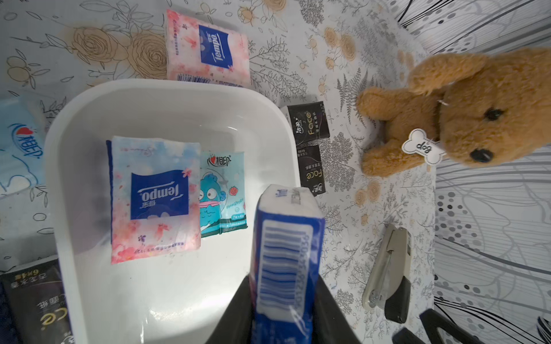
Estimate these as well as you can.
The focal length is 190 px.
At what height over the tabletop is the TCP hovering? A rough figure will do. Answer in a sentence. The tips are 13cm up.
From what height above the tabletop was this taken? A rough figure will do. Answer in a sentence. It's 21cm up.
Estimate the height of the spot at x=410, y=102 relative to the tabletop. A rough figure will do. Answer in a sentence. Its height is 7cm.
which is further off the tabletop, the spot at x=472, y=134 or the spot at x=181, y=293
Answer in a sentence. It's the spot at x=472, y=134.
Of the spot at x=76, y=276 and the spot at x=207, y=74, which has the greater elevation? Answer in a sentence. The spot at x=76, y=276 is higher.
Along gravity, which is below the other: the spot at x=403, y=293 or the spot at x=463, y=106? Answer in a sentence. The spot at x=403, y=293 is lower.
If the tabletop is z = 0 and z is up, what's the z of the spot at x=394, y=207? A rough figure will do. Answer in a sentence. It's 0cm up.
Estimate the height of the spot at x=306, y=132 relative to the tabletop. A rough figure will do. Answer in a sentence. It's 2cm up.
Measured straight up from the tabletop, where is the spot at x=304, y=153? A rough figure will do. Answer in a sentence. It's 2cm up.
